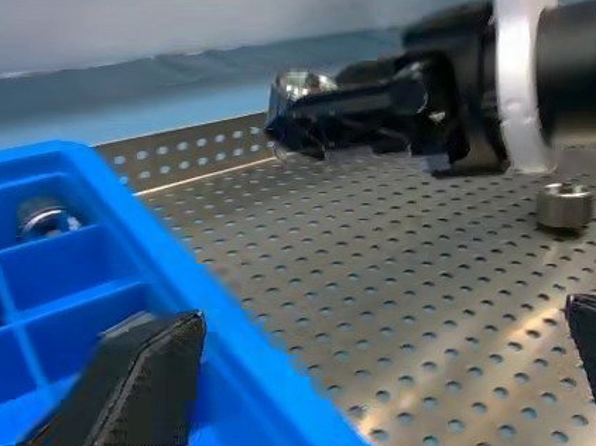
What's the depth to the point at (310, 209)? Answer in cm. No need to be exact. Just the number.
38
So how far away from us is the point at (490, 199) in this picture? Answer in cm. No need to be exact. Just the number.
40
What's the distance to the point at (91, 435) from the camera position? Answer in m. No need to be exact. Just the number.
0.07
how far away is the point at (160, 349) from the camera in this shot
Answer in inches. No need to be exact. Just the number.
3
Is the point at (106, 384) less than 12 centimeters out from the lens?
Yes
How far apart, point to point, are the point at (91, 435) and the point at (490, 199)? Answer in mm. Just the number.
379
